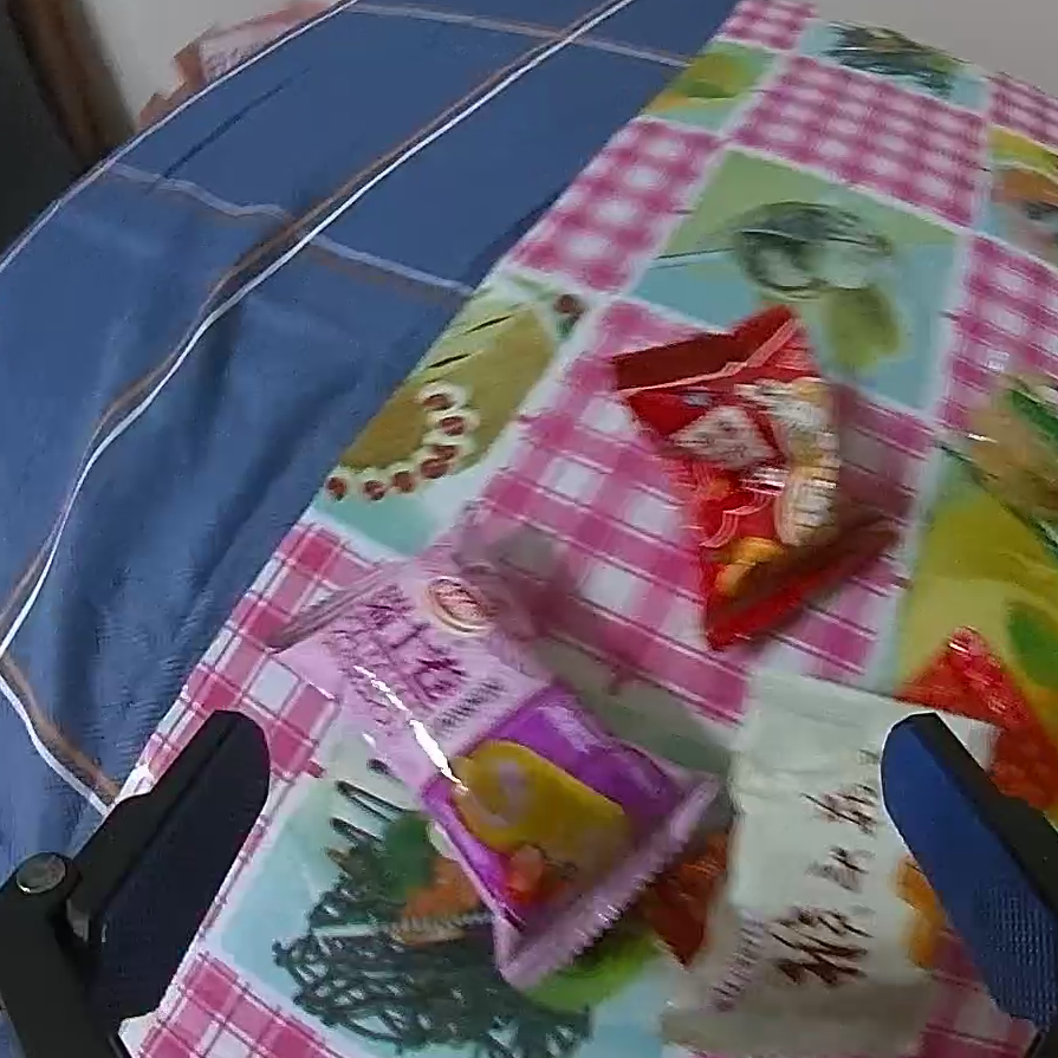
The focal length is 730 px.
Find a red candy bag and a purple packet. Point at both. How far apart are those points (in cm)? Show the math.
Red candy bag: pixel (741, 416), depth ≈ 17.2 cm
Purple packet: pixel (558, 816), depth ≈ 13.7 cm
Gap across the image ≈ 9.5 cm
Depth gap = 17.2 - 13.7 = 3.5 cm
Straight-line distance = √(gap across the image² + depth gap²) = √(9.5² + 3.5²) = 10.1 cm
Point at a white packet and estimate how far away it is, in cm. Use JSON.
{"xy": [807, 966], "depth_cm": 12.1}
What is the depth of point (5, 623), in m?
0.194
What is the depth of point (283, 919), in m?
0.154
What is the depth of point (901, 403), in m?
0.228
